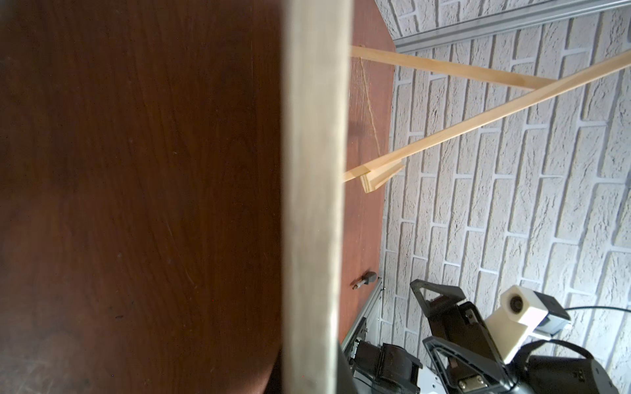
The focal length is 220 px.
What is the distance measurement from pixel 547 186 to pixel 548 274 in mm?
219

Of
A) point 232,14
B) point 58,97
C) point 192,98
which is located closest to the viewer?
point 58,97

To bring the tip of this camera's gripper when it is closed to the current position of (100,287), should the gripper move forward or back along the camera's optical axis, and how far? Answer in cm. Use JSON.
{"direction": "forward", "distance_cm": 3.6}

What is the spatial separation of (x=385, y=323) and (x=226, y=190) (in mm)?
878

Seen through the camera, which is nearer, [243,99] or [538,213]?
[243,99]

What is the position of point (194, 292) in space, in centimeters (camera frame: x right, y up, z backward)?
(-9.6, -6.9, -18.3)

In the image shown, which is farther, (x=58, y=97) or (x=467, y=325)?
(x=467, y=325)

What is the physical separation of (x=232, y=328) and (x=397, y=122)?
71.7 cm

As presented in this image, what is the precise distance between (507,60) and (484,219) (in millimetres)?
394

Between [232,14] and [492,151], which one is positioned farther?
[492,151]

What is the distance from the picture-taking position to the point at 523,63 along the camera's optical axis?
0.551 metres

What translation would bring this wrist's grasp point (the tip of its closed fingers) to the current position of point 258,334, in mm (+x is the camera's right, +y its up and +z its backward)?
(-60, -92, -161)

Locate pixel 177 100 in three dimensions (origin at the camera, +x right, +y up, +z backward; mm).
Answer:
(-94, 68, -156)

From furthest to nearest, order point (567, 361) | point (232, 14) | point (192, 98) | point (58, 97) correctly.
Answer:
point (567, 361) > point (232, 14) > point (192, 98) > point (58, 97)

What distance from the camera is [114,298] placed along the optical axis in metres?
0.138

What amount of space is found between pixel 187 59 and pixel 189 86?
0.056ft

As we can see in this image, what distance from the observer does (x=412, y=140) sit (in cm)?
70.8

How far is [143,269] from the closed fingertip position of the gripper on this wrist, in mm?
126

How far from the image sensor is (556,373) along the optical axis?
0.267m

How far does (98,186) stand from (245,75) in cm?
14.1

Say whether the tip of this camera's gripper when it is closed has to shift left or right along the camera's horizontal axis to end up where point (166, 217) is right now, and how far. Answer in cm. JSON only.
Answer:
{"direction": "left", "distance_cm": 10.4}

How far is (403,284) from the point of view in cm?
79.8

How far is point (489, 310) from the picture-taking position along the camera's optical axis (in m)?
0.668

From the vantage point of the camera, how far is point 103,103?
0.406 ft

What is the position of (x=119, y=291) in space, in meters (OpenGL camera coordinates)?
(-0.121, -0.052, -0.139)

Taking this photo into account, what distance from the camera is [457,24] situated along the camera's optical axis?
0.581 m

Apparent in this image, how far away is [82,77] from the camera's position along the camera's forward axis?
0.382ft
